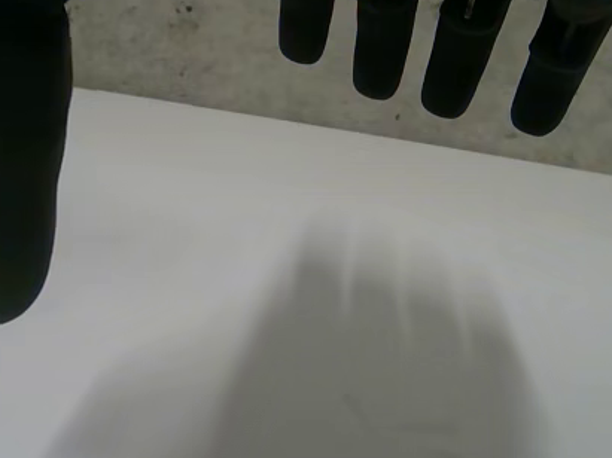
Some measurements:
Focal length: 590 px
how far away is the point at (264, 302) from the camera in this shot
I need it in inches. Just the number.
8.5
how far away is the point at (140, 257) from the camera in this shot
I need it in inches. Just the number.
9.2
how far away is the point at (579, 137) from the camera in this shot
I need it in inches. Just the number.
19.6
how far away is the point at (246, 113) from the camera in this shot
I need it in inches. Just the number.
20.3
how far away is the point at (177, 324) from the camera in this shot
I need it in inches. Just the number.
7.6
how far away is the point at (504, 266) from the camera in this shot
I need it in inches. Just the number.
11.0
